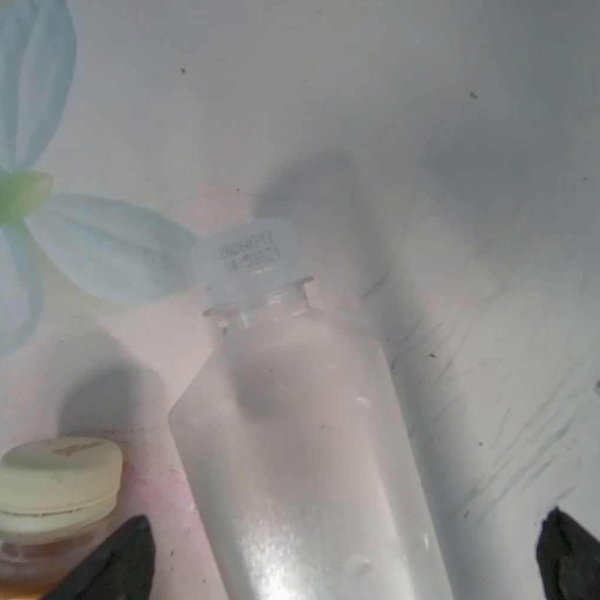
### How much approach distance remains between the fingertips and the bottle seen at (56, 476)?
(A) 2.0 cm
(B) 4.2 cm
A

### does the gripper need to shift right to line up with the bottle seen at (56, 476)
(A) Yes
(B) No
B

